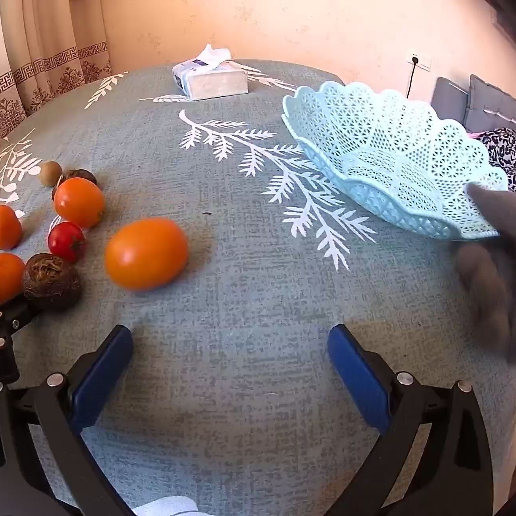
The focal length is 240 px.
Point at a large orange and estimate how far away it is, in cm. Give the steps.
Position in the image: (147, 253)
Edges: (135, 221), (157, 287)
Size in pixels = √((157 − 135)² + (287 − 221)²) = 70 px
True size ≈ 3.4 cm
Distance = focal length × true size ÷ size in pixels = 240 × 3.4 ÷ 70 = 11.7 cm
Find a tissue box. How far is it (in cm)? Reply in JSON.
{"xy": [222, 81], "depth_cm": 28.3}
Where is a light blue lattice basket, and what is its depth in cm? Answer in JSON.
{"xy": [405, 164], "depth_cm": 18.3}
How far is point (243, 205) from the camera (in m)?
0.162
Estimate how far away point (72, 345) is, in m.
0.105
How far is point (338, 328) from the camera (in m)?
0.098
